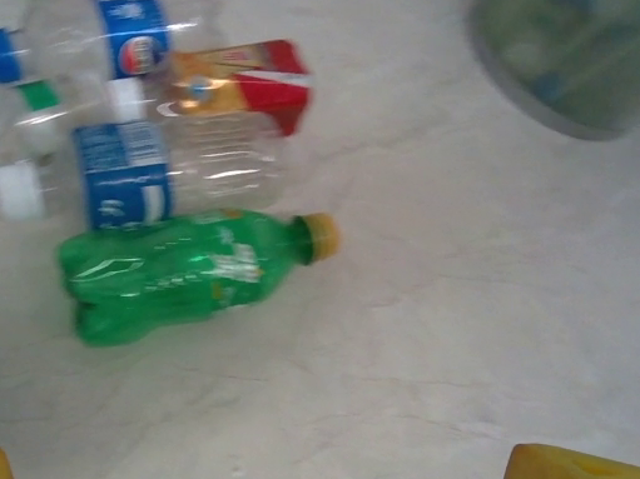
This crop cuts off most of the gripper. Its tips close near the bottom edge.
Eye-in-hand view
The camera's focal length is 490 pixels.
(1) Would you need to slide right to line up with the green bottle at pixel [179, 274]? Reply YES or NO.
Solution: NO
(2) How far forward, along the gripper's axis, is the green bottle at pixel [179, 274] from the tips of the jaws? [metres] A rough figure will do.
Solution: approx. 0.16 m
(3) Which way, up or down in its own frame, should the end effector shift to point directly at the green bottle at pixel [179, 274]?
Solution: down
